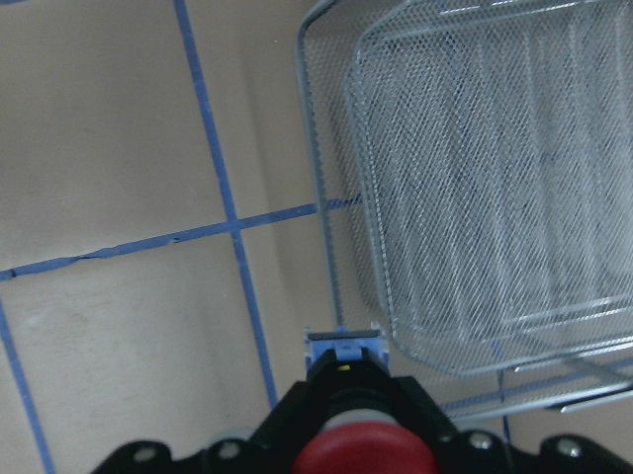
Depth of point (x=137, y=23) from the viewer?

16.1 in.

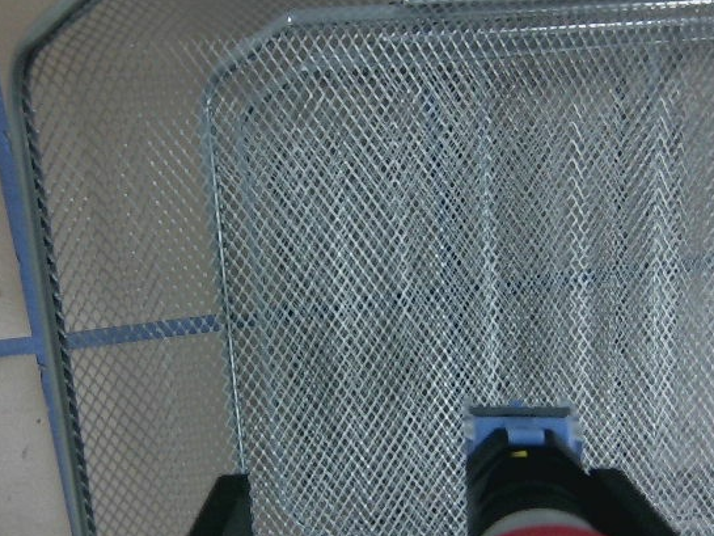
Depth of point (x=100, y=324) from the viewer?

13.9 in.

